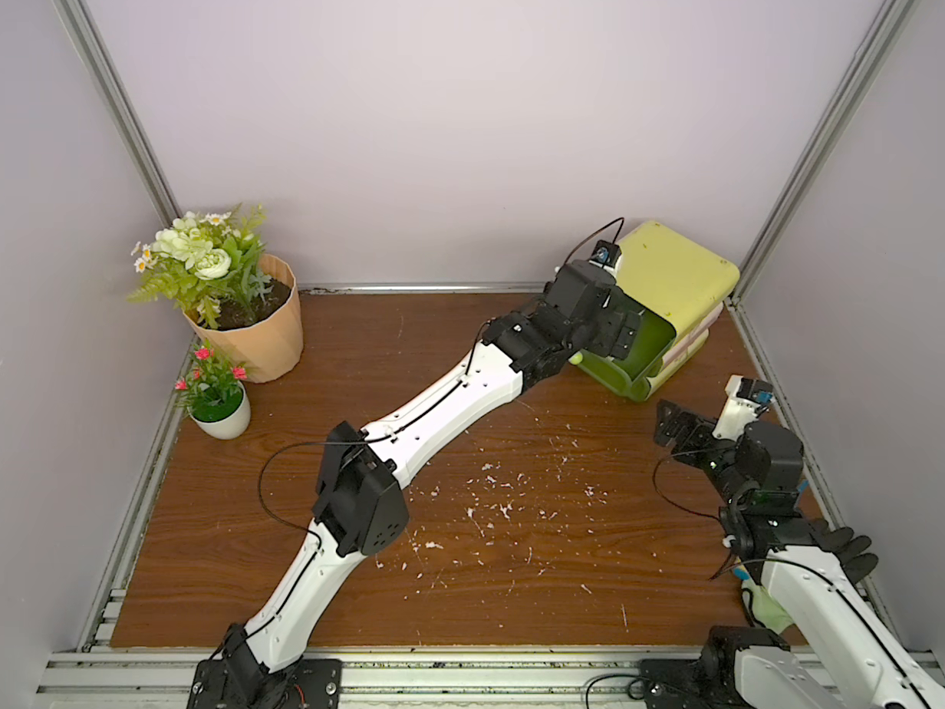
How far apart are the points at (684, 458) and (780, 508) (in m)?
0.141
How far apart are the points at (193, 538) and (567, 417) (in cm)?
67.3
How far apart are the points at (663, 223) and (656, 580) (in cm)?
61.0
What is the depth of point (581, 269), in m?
0.646
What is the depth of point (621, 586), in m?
0.835
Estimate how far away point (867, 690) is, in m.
0.439
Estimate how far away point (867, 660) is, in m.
0.456
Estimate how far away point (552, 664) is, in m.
0.781
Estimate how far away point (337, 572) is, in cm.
60.8
